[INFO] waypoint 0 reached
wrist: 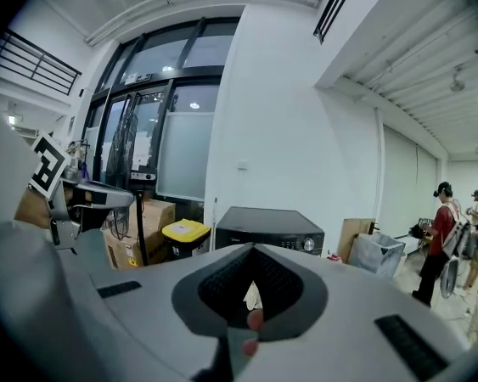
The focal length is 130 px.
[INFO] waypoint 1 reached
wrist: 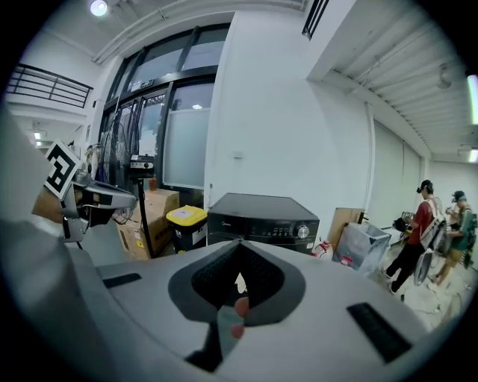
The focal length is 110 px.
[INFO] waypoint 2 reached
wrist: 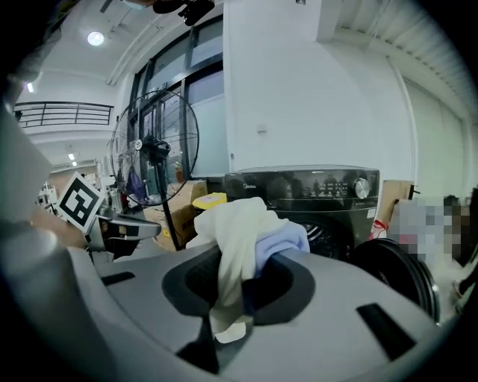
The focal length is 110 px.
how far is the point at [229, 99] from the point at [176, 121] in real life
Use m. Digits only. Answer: 1.33
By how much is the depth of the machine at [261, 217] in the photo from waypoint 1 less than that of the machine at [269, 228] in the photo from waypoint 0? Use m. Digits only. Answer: 0.14
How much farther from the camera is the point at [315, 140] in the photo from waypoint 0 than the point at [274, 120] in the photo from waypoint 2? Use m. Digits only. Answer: 0.27
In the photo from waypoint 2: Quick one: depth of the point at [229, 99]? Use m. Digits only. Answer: 1.06
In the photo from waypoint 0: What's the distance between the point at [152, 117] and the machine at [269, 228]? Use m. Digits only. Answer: 2.37
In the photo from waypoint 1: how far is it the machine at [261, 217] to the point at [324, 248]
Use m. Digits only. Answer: 0.98
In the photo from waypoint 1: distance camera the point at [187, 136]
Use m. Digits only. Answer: 1.59
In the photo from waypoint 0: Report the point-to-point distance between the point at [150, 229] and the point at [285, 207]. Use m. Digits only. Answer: 1.49
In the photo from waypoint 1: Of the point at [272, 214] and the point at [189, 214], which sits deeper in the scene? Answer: point at [189, 214]
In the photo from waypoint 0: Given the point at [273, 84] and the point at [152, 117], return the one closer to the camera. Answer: point at [273, 84]
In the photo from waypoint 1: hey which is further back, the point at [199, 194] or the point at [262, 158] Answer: point at [199, 194]
